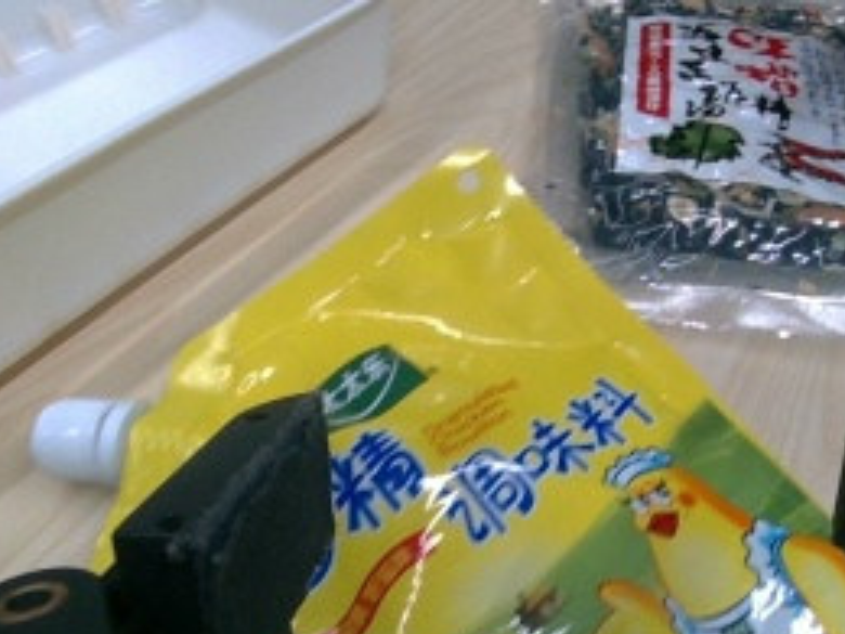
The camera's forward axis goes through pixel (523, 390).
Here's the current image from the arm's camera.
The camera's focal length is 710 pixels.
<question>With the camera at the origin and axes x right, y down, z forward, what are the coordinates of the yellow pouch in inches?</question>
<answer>(0.6, 1.8, 5.7)</answer>
